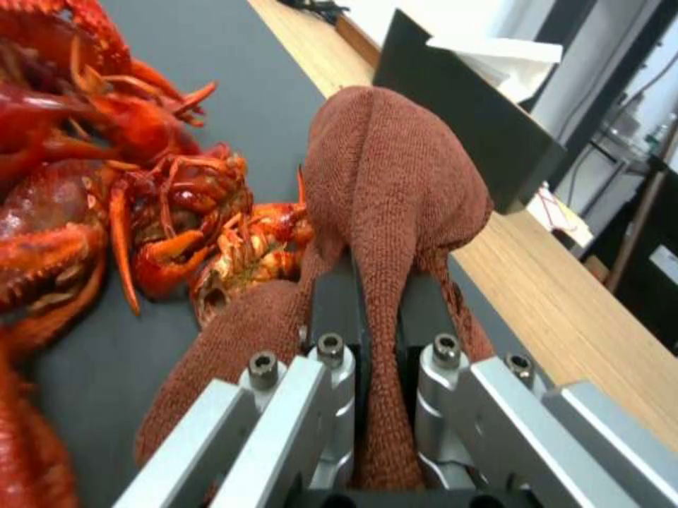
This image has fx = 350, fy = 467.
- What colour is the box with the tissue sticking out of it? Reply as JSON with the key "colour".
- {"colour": "black"}
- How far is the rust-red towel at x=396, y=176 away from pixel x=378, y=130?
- roughly 1.9 centimetres
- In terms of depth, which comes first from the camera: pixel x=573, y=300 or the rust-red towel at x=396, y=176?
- the rust-red towel at x=396, y=176
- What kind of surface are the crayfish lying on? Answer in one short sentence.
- They are lying on a smooth dark grey surface.
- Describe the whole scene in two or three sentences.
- A metal gripper is holding a bunched-up reddish-brown cloth over a dark grey surface. A pile of red-orange crayfish lies to the left, and a black box with white tissue sticking out stands at the upper right. Beyond the light wooden table edge, part of a room is visible in the background.
